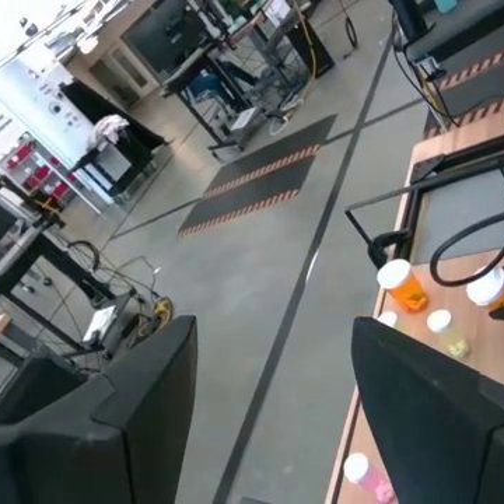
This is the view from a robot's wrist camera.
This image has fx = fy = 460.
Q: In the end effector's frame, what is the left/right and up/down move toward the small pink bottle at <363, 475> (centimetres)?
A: It's 11.3 cm right and 29.1 cm down.
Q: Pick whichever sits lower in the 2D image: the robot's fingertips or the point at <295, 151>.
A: The robot's fingertips are lower in the 2D image.
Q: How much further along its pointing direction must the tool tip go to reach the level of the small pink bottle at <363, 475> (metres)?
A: Estimated 0.242 m.
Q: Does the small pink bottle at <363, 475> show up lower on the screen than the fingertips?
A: Yes.
